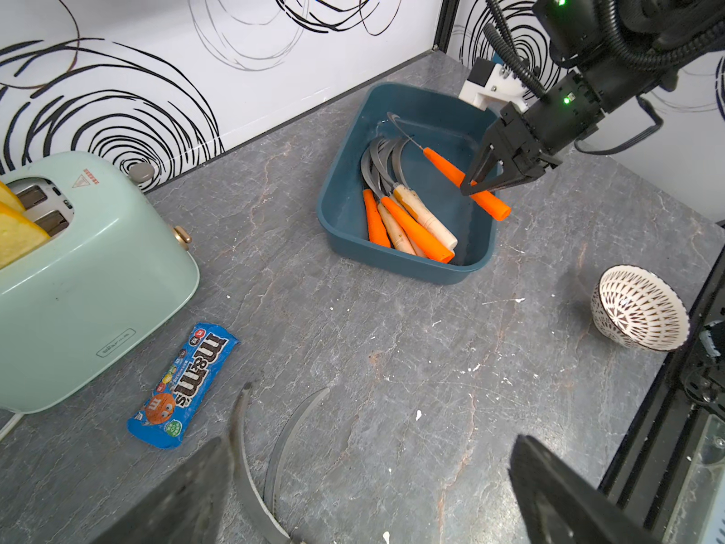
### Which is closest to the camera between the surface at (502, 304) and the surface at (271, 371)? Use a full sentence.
Out of the surface at (502, 304) and the surface at (271, 371), closest to the camera is the surface at (271, 371).

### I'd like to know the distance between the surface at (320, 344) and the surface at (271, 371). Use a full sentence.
The real-world distance between the surface at (320, 344) and the surface at (271, 371) is approximately 67 mm.

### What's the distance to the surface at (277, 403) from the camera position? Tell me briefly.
The depth of the surface at (277, 403) is 363 mm.

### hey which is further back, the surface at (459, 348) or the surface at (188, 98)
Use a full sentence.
Out of the surface at (459, 348) and the surface at (188, 98), the one further from the camera is the surface at (188, 98).

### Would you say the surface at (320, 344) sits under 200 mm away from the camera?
no

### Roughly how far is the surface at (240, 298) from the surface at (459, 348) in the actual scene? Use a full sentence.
The actual distance between the surface at (240, 298) and the surface at (459, 348) is close to 306 mm.

